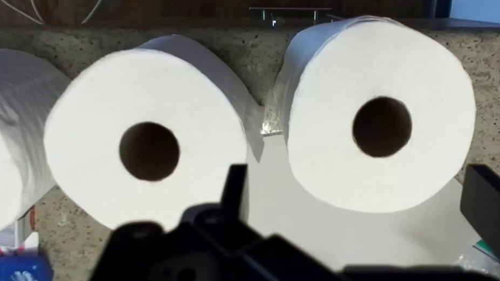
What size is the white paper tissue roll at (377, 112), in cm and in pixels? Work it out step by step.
Real size ≈ 13.9 cm
Edge pixels: (359, 18), (396, 210)
Apparent size = sqrt((396 - 359)^2 + (210 - 18)^2) = 196 px
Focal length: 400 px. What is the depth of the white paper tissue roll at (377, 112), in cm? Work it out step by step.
Distance = focal length * real size / apparent size = 400 * 13.9 / 196 = 28.4 cm
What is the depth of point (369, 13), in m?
1.205
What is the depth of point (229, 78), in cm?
31.9
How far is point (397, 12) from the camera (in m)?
1.206
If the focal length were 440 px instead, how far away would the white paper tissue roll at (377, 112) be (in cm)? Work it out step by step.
Distance = focal length * real size / apparent size = 440 * 13.9 / 196 = 31.2 cm
